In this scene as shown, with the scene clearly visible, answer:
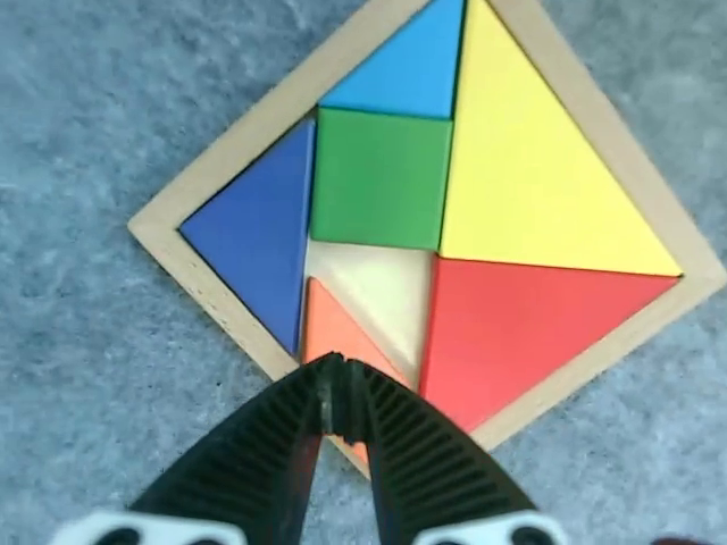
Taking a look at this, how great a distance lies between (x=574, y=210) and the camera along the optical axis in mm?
140

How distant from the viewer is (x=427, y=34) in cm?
13.0

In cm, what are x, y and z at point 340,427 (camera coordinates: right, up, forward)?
(-0.8, -3.5, 11.5)

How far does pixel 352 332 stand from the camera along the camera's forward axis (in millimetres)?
149

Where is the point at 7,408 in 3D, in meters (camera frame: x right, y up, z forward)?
(-0.115, -0.042, 0.160)

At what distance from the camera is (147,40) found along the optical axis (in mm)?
136

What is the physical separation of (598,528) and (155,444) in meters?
0.147

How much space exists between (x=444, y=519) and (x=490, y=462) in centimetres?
1.5

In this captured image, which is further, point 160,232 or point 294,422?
point 160,232

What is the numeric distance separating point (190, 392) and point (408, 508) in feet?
0.328

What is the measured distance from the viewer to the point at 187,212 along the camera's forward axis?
13.9 centimetres

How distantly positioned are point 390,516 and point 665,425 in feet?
0.400

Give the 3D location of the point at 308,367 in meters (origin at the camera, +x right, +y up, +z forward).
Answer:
(-0.015, -0.022, 0.117)

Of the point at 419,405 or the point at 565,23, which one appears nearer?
the point at 419,405

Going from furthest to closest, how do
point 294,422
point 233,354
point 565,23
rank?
point 233,354 → point 565,23 → point 294,422

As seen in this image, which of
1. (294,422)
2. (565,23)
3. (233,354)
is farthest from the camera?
(233,354)

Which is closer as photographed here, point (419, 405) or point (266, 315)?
point (419, 405)

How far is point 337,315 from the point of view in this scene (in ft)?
0.486

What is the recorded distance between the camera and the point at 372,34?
0.425ft

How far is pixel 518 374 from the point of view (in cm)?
15.1

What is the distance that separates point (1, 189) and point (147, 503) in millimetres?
113

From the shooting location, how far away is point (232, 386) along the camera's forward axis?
0.160m

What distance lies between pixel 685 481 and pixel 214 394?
155mm
